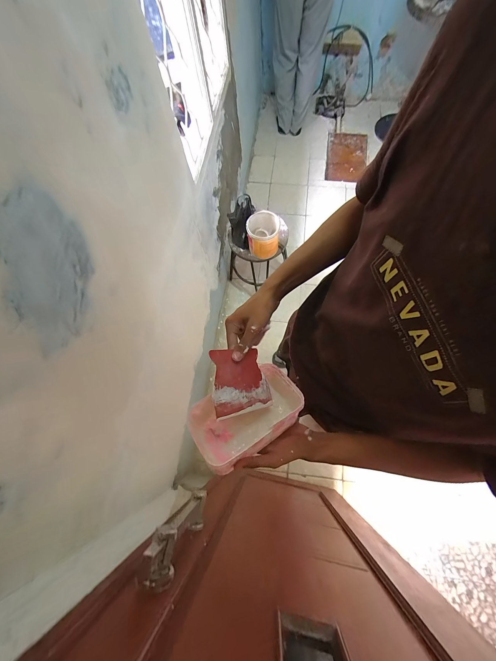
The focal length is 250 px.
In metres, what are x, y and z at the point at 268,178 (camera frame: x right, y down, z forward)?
(0.176, -1.189, 2.040)

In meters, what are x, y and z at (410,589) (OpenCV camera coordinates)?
(0.330, 0.528, 0.463)

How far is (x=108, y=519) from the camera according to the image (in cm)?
73.2

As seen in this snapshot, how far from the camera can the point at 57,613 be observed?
406mm

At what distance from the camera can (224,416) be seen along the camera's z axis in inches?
14.60

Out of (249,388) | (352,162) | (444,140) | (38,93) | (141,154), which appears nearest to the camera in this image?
(444,140)

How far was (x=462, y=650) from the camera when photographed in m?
0.33

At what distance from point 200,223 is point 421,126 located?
1.07 m

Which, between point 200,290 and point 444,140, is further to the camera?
point 200,290

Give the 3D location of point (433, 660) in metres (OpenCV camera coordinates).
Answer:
(0.256, 0.457, 0.309)

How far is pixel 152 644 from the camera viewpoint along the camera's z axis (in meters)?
0.27

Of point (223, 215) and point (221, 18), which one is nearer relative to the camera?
point (221, 18)

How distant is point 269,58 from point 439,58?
98.76 inches

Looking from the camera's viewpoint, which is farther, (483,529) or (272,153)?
(272,153)

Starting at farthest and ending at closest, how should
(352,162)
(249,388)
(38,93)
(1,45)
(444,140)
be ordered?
(352,162), (38,93), (1,45), (249,388), (444,140)

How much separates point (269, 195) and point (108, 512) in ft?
6.76

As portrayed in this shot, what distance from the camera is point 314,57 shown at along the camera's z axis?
6.414 ft

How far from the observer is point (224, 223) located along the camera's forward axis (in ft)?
5.94

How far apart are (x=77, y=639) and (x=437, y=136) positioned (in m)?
0.57

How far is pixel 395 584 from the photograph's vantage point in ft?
1.56

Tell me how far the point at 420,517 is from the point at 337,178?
7.824 ft

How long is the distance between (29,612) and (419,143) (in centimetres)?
82.3

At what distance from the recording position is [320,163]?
6.840ft
